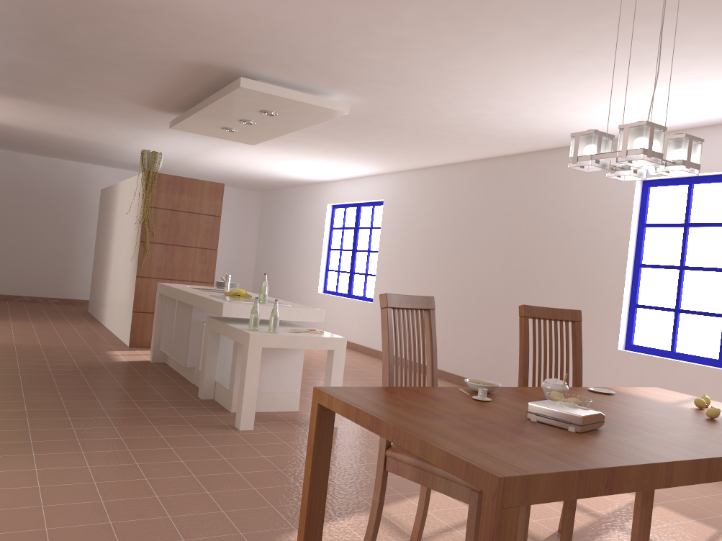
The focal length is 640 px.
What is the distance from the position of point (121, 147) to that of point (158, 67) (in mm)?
4505

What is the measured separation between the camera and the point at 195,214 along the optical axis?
7490mm

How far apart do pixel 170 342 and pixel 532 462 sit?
5006 mm

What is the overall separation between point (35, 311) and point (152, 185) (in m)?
3.84

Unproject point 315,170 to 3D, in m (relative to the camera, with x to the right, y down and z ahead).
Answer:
(-0.65, -1.44, 9.20)

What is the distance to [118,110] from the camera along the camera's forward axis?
6.50 meters

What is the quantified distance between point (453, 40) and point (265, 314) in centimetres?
234

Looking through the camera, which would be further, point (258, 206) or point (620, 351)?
point (258, 206)

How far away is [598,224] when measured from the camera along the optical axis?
5.61 metres

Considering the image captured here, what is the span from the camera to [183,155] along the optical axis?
909cm

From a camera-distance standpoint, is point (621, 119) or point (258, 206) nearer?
point (621, 119)

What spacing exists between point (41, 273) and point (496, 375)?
8.23m

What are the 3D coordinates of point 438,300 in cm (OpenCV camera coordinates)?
(91, 35, 750)

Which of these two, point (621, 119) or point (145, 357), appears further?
point (145, 357)

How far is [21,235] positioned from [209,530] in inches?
384

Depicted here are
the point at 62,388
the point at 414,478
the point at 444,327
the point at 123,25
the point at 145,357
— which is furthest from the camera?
the point at 444,327

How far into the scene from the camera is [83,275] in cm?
1128

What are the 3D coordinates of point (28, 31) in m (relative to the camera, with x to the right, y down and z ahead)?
(-2.23, -1.61, 4.28)

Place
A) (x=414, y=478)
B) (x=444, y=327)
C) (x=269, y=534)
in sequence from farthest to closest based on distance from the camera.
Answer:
(x=444, y=327) → (x=269, y=534) → (x=414, y=478)

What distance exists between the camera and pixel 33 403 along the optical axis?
14.2ft

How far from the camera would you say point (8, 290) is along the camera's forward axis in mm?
10714

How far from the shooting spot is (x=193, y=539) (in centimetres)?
254

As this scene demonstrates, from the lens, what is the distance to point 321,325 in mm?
10045
